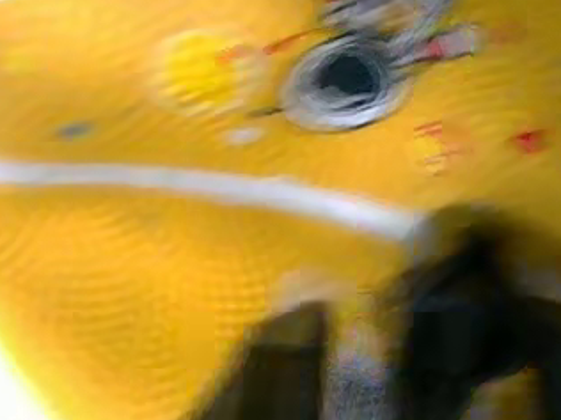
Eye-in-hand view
Input: Distance from the small grey valve at [348, 75] to the surface at [94, 341]? (in centimetres)
Output: Taking depth into account, the surface at [94, 341] and the small grey valve at [348, 75] are 5.5 cm apart.
Input: Where along the depth axis is the small grey valve at [348, 75], counting from the camera? (in centimetres)
Output: Measured from the camera, the small grey valve at [348, 75] is 9.6 cm away.
Input: What depth would a depth sensor at the camera report for the surface at [94, 341]? (in centimetres)
Output: Relative to the camera, the surface at [94, 341] sits at a depth of 10.9 cm.
